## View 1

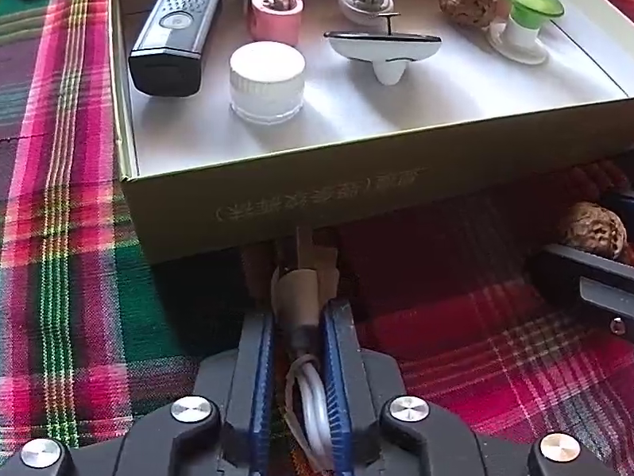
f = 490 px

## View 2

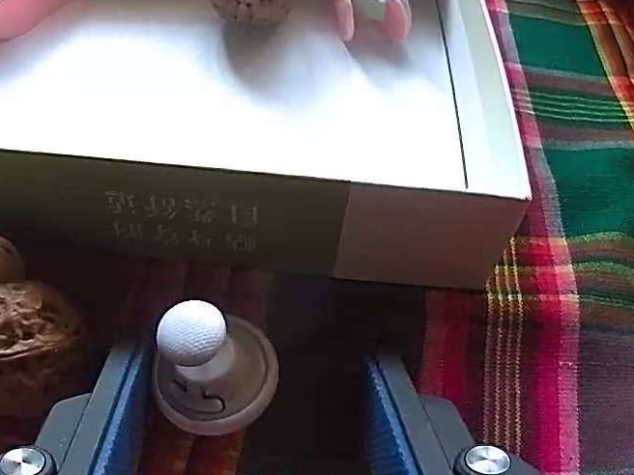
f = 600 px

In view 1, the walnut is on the right.
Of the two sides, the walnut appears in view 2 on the left.
